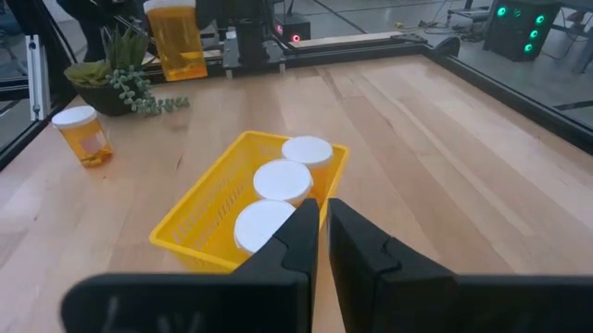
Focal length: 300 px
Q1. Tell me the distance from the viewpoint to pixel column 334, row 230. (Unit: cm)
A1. 9.3 centimeters.

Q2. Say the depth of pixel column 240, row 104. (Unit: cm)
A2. 49.9 centimeters.

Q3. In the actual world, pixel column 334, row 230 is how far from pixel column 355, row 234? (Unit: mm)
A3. 18 millimeters.

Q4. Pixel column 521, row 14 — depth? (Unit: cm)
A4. 289.7 centimeters.

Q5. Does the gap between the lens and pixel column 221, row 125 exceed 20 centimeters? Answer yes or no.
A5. Yes.

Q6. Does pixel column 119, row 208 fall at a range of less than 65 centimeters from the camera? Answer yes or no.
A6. Yes.

